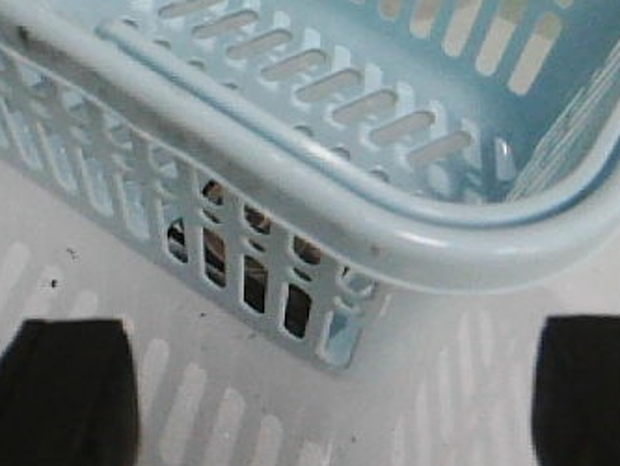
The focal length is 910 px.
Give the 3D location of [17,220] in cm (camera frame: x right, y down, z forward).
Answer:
(-13.1, -0.6, 41.3)

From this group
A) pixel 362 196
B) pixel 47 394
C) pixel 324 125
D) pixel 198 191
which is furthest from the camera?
pixel 324 125

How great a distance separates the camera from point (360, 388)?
0.395m

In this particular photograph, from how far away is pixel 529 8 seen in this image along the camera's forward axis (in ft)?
1.315

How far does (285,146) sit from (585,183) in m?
0.076

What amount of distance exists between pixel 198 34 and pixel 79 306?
155 mm

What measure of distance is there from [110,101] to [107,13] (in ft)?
0.804

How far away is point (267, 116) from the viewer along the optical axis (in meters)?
0.228

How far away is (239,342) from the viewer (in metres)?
0.398

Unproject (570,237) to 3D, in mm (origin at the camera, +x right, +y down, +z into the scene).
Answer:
(63, 1, 222)

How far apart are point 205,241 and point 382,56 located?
150 mm

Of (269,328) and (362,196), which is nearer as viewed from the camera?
(362,196)

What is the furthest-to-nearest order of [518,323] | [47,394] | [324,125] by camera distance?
[324,125]
[518,323]
[47,394]

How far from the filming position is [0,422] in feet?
0.304

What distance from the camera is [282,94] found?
1.484 ft

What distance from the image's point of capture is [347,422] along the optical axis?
0.388 m

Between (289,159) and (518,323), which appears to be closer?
(289,159)

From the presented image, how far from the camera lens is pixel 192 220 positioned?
0.334 meters

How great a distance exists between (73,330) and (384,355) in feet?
0.842

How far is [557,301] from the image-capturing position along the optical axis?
0.425 meters

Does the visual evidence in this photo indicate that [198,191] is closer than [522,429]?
Yes

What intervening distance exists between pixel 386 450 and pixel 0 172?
21.2 centimetres

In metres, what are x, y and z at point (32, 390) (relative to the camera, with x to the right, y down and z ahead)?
(-0.029, 0.016, 0.098)
